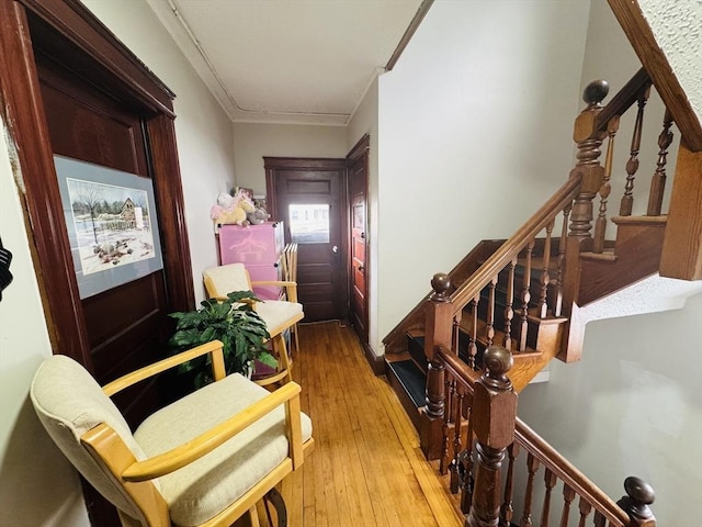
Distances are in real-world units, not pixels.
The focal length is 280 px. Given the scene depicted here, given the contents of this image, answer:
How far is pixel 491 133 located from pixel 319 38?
1.58m

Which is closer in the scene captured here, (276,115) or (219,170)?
(219,170)

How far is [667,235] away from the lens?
115cm

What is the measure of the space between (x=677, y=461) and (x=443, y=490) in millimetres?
1612

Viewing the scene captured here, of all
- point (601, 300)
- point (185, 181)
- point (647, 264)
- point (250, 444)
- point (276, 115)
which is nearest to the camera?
point (250, 444)

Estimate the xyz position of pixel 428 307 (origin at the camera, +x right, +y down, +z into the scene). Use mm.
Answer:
(446, 256, 1596)

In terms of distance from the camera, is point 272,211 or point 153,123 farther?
point 272,211

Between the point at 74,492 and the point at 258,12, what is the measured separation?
224 centimetres

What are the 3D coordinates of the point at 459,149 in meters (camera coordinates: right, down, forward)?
(0.92, -0.97, 2.36)

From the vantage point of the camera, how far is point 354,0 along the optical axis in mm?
1447

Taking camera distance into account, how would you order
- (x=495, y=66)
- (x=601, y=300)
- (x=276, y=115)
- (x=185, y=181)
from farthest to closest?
(x=276, y=115), (x=495, y=66), (x=185, y=181), (x=601, y=300)

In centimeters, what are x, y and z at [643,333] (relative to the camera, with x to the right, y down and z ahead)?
(208, 50, 197)

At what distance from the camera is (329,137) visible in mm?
3383

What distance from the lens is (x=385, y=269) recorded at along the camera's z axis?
2391mm

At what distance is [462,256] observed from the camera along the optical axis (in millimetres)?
2525

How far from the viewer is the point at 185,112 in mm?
1819

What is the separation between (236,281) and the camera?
7.14ft

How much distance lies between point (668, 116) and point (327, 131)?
2.90m

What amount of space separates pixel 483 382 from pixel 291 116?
3189mm

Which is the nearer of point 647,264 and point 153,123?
point 647,264

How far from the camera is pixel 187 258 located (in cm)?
171

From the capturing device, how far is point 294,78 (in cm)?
228

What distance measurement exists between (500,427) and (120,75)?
6.79 ft
